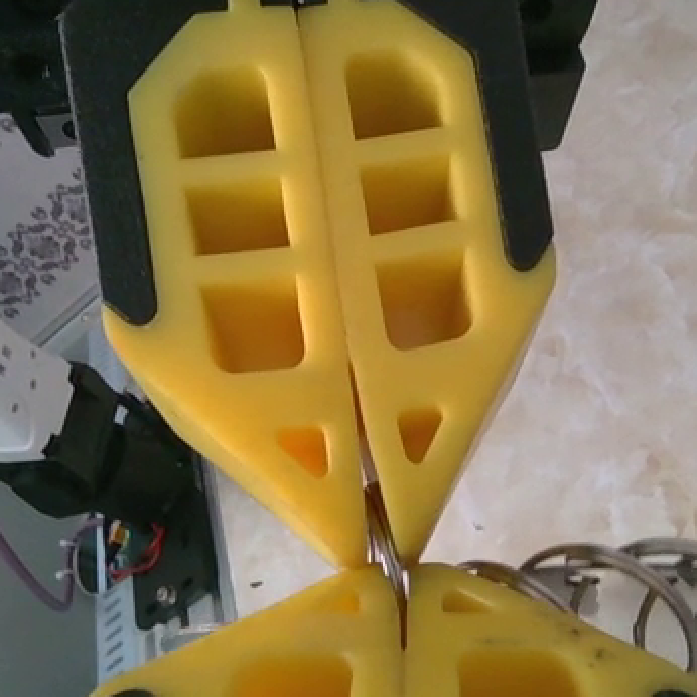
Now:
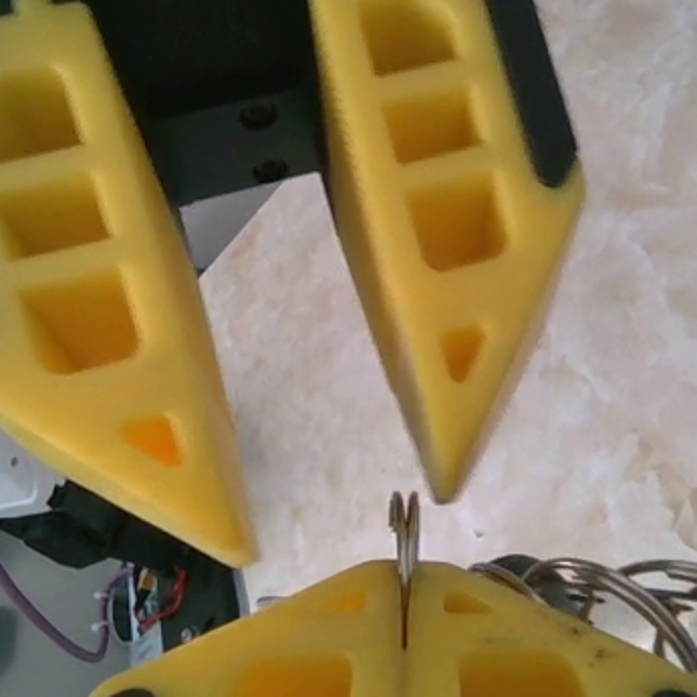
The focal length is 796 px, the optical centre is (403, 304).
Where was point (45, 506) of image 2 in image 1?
[39, 455]
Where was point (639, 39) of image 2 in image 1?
[677, 65]
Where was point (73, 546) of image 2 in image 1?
[59, 497]
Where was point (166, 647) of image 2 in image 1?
[138, 608]
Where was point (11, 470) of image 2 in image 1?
[10, 416]
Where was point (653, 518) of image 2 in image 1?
[656, 531]
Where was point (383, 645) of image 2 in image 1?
on the gripper
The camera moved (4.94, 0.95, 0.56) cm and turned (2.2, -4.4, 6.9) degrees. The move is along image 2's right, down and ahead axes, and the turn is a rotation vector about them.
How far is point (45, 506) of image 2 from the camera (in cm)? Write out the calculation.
In image 1: (39, 455)
Lens distortion: small
With the camera's turn undone = (39, 455) rotated by (-2.2, 4.4, -6.9) degrees = (129, 520)
Disparity in x = 129 − 45 = 84 px
Pixels from centre = 129 − 403 = -274 px
Depth = (focal length × move right − pixels from centre × move ahead) / disparity = (796 × 4.94 − (-274) × 0.56) / 84 = (3932.24 − (-153.44)) / 84 = 4085.68 / 84 = 48.6 cm
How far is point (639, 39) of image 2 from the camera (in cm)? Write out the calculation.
In image 1: (677, 65)
Lens distortion: small
With the camera's turn undone = (677, 65) rotated by (-2.2, 4.4, -6.9) degrees = (714, 56)
Disparity in x = 714 − 639 = 75 px
Pixels from centre = 714 − 403 = 311 px
Depth = (focal length × move right − pixels from centre × move ahead) / disparity = (796 × 4.94 − 311 × 0.56) / 75 = (3932.24 − 174.16) / 75 = 3758.08 / 75 = 50.1 cm
